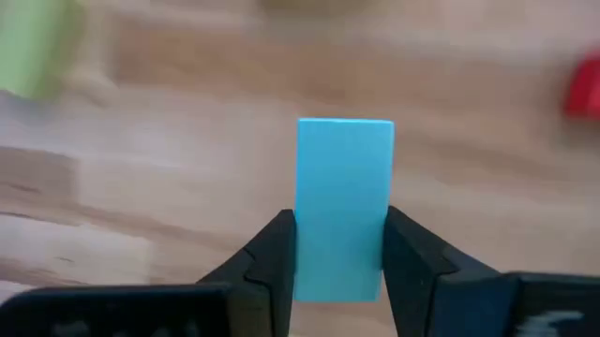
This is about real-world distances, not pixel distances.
Q1. How much distance lies between the spot at (373, 235) and the spot at (42, 29), point to point? Tell me briefly.
A1. roughly 20.1 cm

Q2. Nearer to camera: the spot at (373, 235), or the spot at (408, 67)? Tell me briefly.
A2. the spot at (373, 235)

Q3. how far away is the spot at (250, 204) from the spot at (169, 248)
Answer in a sentence.
A3. I get 5.9 cm.

Q4. Are the camera and the spot at (142, 101) more than 30 cm apart?
A4. no

